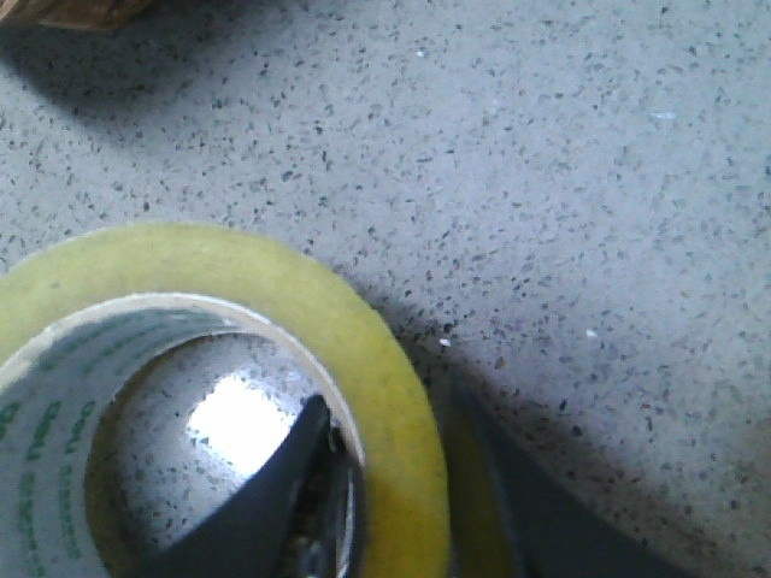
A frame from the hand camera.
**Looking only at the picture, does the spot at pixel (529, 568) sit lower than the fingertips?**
yes

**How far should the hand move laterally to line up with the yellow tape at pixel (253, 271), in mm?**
26 mm to the left

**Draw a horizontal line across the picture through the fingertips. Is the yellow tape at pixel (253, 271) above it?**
yes

